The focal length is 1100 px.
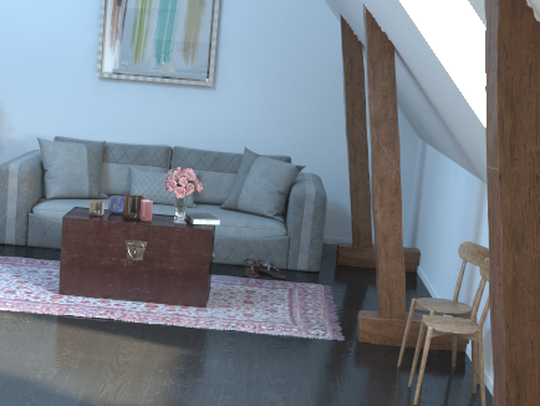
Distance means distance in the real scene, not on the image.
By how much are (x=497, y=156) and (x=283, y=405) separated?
8.96 ft

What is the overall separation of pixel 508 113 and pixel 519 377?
62 centimetres

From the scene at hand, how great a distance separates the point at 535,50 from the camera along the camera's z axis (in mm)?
2528

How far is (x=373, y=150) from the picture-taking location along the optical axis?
6.15m

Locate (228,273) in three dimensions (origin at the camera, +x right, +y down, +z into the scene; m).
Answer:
(-0.30, 0.50, 7.83)

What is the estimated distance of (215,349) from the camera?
19.3 ft

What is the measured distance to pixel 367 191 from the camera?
8421mm

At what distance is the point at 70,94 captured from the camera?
30.3 feet

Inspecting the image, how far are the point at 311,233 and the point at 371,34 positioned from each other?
2.32m

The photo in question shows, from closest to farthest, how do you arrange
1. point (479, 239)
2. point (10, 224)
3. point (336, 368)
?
1. point (336, 368)
2. point (479, 239)
3. point (10, 224)

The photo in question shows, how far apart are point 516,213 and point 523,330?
11.0 inches

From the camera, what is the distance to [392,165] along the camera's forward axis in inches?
242

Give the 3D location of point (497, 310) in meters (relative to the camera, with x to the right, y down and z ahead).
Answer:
(0.55, 0.26, 2.68)

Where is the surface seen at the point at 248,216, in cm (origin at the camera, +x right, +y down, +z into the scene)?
(-16, 10, 830)

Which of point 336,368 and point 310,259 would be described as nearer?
point 336,368

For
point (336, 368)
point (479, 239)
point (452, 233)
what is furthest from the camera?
point (452, 233)

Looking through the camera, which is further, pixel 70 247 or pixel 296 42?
pixel 296 42

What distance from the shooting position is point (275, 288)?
7470mm

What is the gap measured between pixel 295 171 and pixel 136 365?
3.24 meters

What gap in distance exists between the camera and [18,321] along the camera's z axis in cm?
605

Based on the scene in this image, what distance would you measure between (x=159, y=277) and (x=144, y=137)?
9.05ft

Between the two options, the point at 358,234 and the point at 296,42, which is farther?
the point at 296,42

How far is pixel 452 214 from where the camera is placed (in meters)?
7.27
